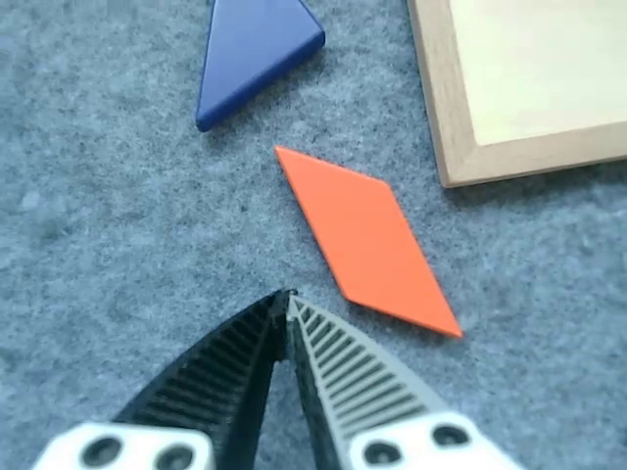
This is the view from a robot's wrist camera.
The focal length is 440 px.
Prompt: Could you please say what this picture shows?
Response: A gripper is held over a grey felt-like surface with an orange parallelogram, a blue piece and part of a wooden-framed tray on it.

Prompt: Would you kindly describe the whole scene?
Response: Two ribbed gripper fingers with white mounts reach in from the bottom of the view, over a mottled grey, felt-like surface. A flat orange parallelogram lies near the middle, with a dark blue piece above it to the left. Part of a light wooden frame with a pale yellow inside is at the top right.

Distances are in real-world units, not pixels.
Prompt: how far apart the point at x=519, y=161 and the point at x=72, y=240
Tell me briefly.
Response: Roughly 133 mm in a straight line.

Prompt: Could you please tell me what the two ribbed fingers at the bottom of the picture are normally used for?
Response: Gripping and picking up objects

